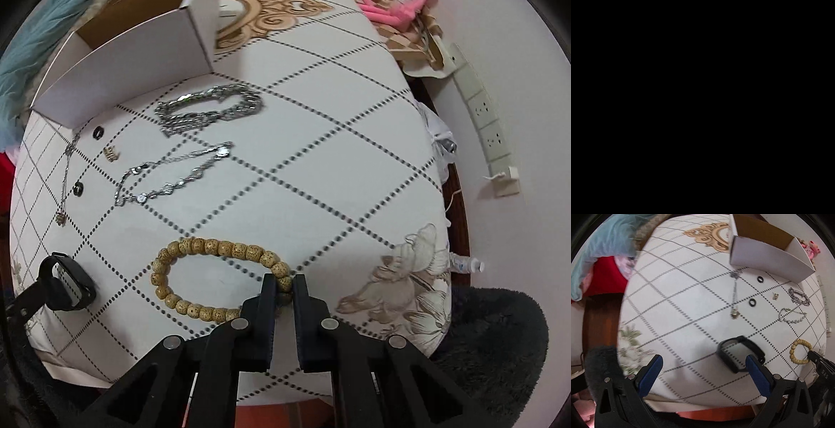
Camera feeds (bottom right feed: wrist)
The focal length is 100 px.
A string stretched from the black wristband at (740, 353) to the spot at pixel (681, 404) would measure 15.3 centimetres.
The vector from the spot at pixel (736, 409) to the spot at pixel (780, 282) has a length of 27.1 centimetres.
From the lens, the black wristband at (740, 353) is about 14.6 centimetres away.
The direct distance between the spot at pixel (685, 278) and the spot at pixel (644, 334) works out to 12.5 centimetres.
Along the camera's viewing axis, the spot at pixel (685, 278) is 16.6 centimetres out.
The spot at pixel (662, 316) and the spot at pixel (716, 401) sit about 17.4 centimetres from each other.
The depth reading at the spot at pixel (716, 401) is 13.9 centimetres.
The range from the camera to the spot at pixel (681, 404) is 15.4 centimetres.
